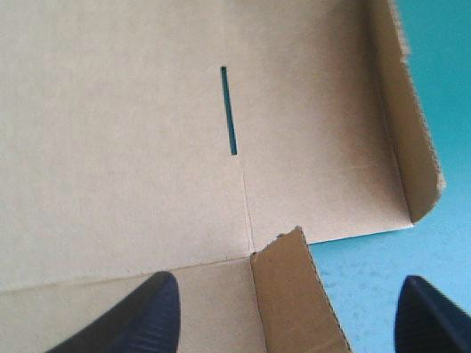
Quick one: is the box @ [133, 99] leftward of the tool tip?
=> Yes
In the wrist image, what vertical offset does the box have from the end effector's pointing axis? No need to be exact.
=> 30 mm up
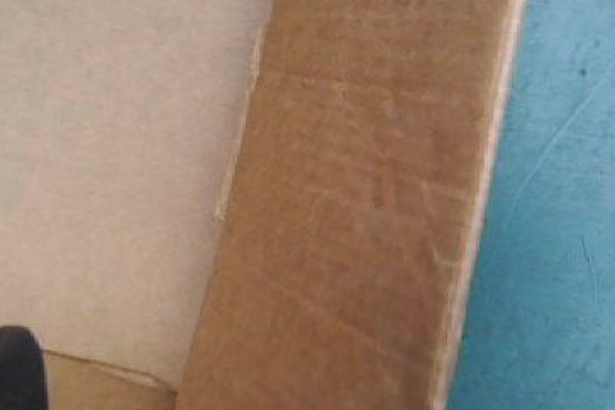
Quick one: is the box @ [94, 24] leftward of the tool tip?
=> Yes
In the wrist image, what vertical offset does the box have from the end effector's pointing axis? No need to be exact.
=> 21 mm up
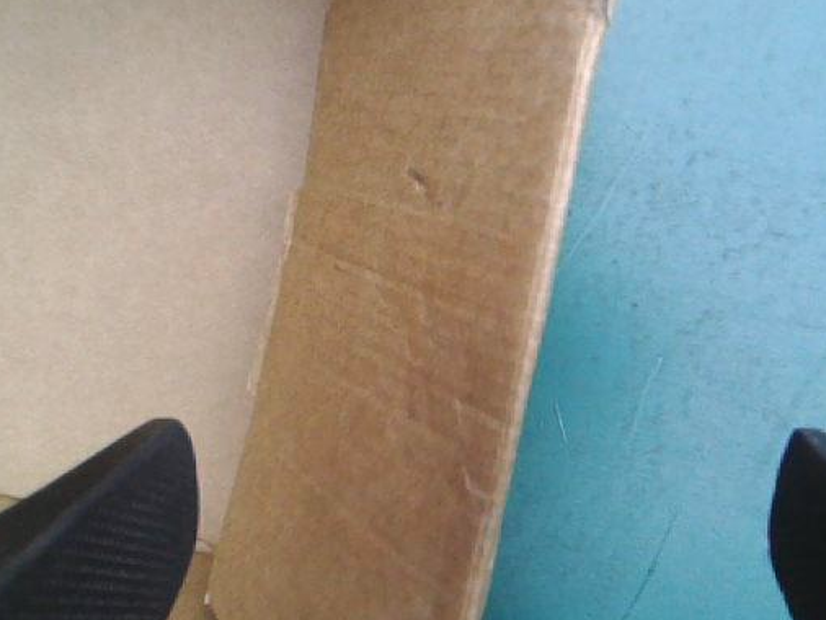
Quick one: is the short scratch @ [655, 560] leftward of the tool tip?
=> No
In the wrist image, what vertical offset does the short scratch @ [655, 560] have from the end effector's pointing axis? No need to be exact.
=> 101 mm down
